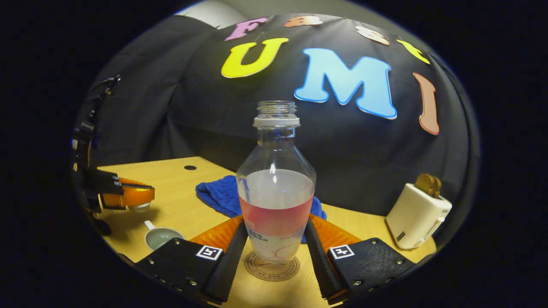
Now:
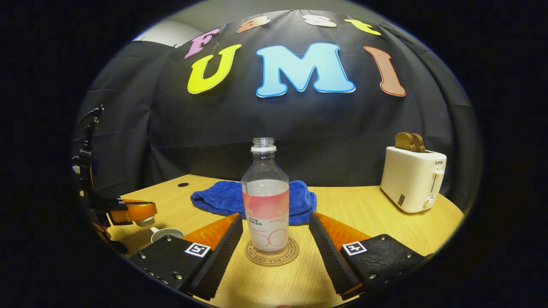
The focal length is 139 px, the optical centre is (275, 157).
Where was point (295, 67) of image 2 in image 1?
[342, 77]
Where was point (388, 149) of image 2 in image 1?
[406, 185]
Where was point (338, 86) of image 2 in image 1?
[380, 109]
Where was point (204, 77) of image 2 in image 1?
[242, 63]
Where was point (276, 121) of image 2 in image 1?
[308, 128]
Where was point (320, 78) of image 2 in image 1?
[364, 96]
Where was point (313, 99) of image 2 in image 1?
[352, 115]
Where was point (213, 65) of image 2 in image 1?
[254, 53]
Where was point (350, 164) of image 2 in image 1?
[366, 189]
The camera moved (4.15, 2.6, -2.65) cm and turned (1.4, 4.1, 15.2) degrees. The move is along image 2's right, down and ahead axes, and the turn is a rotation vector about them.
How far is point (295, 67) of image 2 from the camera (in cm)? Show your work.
In image 1: (342, 77)
Lens distortion: too large to triangulate
Depth by eye ≈ 40.9 cm
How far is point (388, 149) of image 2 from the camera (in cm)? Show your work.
In image 1: (406, 185)
Lens distortion: too large to triangulate
Depth by eye ≈ 31.7 cm
